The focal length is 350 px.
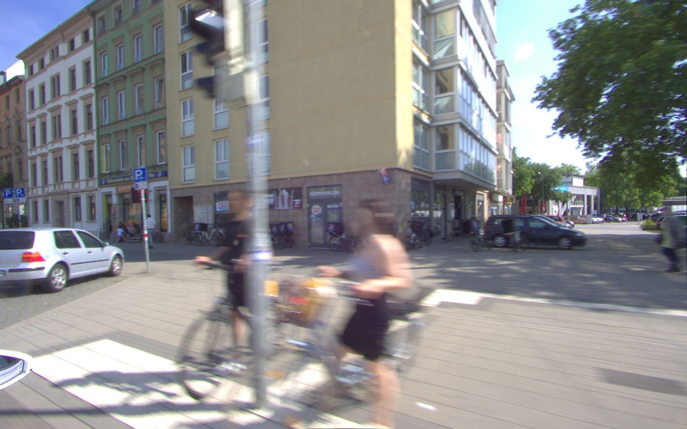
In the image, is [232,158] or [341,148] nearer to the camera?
[341,148]

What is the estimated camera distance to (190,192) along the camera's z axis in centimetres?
2114

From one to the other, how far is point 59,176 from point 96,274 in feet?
91.1

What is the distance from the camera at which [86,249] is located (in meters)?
8.99

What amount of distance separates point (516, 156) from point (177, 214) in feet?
155

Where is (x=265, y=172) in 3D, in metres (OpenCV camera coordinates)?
(-0.64, -0.38, 2.84)

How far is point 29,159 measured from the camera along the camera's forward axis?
34557 millimetres

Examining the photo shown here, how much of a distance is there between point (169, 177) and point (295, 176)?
402 inches

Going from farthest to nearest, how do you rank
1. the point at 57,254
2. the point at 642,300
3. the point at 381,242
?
1. the point at 57,254
2. the point at 642,300
3. the point at 381,242

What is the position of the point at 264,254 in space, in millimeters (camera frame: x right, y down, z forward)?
(-623, 250, 2772)

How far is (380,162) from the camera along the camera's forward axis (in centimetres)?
1437

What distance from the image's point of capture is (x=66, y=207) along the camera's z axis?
30.0 meters

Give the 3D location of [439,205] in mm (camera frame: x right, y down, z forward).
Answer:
(5283, -828, 19490)

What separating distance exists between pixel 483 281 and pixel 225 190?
1548cm

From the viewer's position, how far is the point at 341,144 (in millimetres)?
15362

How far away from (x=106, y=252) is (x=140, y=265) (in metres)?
2.63

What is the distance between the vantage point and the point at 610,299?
6245 millimetres

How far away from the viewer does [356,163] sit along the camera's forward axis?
15.0 metres

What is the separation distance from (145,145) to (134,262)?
14.8 m

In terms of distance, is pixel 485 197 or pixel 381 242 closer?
pixel 381 242

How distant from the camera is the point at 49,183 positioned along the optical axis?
1260 inches

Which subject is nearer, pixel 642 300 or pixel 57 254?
pixel 642 300

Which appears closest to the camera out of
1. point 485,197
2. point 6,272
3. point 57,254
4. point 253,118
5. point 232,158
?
point 253,118
